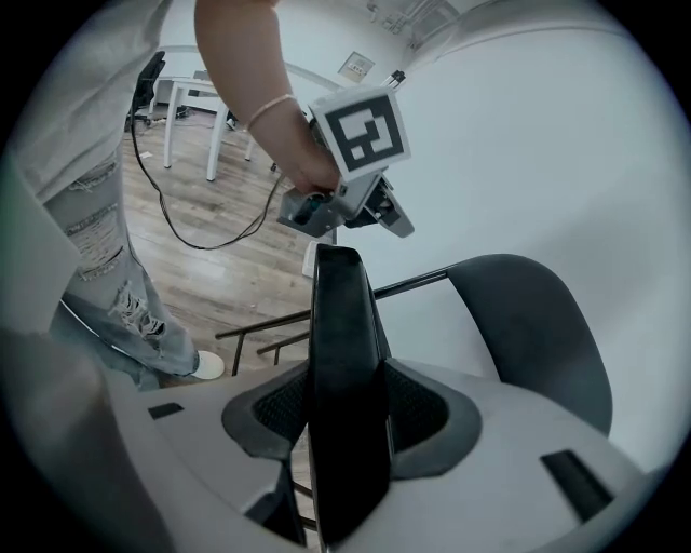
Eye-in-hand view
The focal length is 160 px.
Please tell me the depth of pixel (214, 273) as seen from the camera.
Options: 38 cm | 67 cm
67 cm
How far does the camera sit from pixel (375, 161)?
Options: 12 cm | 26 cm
12 cm
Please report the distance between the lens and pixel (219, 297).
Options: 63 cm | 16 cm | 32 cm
63 cm
